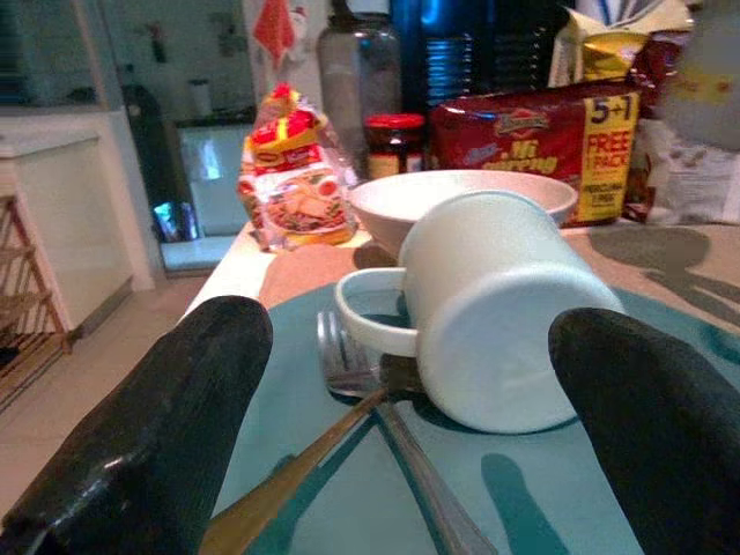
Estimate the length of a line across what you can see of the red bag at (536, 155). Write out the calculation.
Actual span ≈ 17.9 cm
Edge pixels: (433, 160), (632, 151)
Span in pixels = √((632 − 433)² + (160 − 151)²) = 199 px
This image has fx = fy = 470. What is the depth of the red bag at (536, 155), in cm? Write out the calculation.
Distance from the camera = focal length × actual span ÷ span in pixels = 470 × 17.9 ÷ 199 = 42.3 cm
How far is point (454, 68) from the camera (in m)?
0.59
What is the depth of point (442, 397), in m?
0.18
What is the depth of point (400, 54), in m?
0.51
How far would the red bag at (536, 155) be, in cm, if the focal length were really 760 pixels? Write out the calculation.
Distance from the camera = focal length × actual span ÷ span in pixels = 760 × 17.9 ÷ 199 = 68.4 cm
